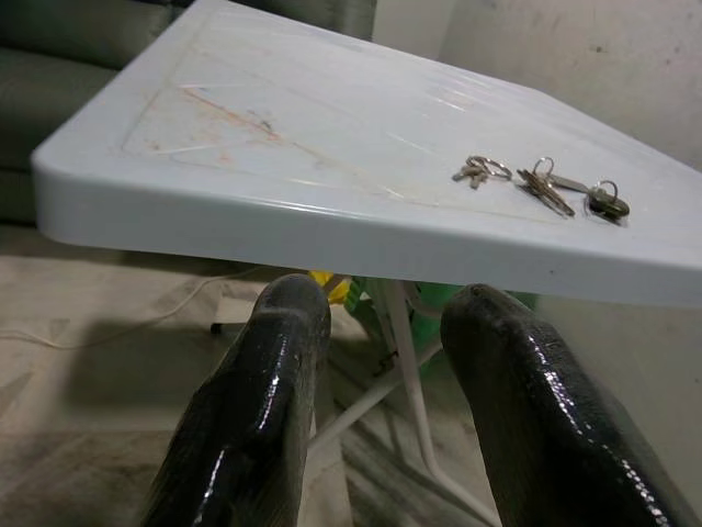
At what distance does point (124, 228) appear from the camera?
9.43 inches

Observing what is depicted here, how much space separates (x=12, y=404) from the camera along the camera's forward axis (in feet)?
2.796

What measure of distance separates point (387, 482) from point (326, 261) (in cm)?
78.1

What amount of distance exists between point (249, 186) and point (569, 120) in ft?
2.313

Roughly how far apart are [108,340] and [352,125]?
0.869 meters

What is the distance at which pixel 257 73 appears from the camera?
1.564 feet

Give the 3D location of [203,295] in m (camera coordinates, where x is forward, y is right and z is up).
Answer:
(1.211, -0.413, -0.094)

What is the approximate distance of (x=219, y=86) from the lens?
0.402 meters

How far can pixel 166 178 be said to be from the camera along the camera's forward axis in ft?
0.799

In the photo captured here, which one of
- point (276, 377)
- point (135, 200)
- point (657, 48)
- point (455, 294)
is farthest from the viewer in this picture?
point (657, 48)

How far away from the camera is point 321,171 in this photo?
0.307 metres

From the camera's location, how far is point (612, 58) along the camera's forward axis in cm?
103.1

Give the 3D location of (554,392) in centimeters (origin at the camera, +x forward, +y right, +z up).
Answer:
(6.3, 2.8, -1.8)

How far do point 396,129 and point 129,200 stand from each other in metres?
0.279

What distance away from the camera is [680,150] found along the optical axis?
865mm

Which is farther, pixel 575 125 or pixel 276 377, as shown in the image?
pixel 575 125

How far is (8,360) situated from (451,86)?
3.341ft

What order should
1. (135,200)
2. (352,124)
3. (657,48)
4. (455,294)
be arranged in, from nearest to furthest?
(455,294) → (135,200) → (352,124) → (657,48)

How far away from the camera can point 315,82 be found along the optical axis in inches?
20.06

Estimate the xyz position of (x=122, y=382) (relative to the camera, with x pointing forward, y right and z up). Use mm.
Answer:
(935, -491, -256)

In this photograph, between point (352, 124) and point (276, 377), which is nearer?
point (276, 377)

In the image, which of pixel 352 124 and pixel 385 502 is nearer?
pixel 352 124
